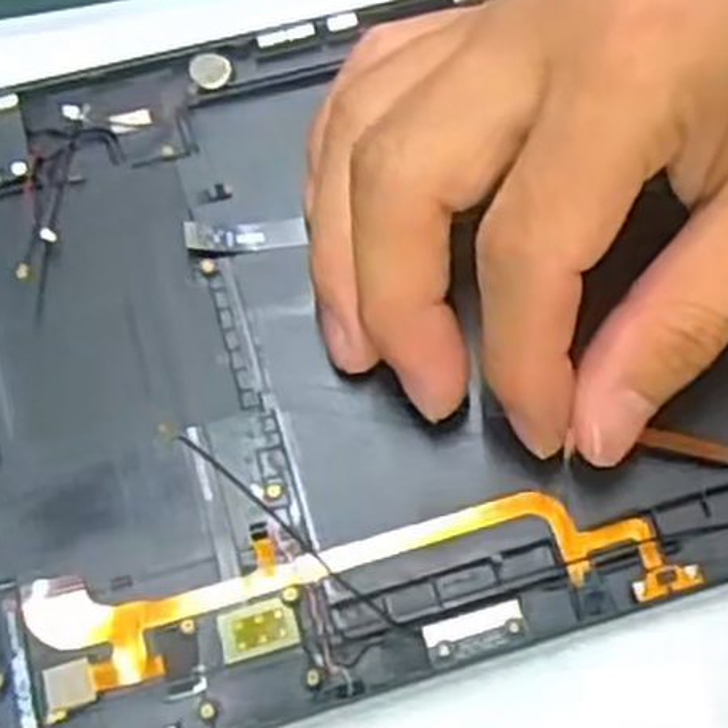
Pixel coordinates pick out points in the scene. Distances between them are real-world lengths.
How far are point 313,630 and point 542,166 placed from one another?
9.9cm

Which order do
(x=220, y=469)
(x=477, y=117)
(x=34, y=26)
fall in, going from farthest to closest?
1. (x=34, y=26)
2. (x=220, y=469)
3. (x=477, y=117)

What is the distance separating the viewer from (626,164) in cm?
19.8

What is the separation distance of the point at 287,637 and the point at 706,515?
8.9 centimetres

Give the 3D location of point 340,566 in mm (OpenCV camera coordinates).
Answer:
(-5, 41, 228)

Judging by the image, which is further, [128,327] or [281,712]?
[128,327]

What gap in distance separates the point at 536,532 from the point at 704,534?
0.115 ft

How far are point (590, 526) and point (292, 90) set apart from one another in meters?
0.12

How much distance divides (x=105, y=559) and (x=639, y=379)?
0.367 ft

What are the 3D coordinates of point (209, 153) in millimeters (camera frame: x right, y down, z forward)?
(-36, -49, 266)

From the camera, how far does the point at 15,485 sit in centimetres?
23.7

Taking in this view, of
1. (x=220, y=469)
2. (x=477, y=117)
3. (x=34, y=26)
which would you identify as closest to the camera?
(x=477, y=117)

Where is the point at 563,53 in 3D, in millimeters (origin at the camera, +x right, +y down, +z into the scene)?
(36, -55, 201)

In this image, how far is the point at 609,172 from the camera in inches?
7.77

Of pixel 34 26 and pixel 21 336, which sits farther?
pixel 34 26

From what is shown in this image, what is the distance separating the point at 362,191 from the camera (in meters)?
0.21

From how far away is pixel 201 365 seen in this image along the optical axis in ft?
0.81

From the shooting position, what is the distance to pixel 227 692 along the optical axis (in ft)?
0.72

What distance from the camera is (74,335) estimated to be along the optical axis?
25.1 centimetres

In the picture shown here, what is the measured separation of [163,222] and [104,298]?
22 millimetres

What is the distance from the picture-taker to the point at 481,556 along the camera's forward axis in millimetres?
229

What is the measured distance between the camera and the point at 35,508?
23.5 cm
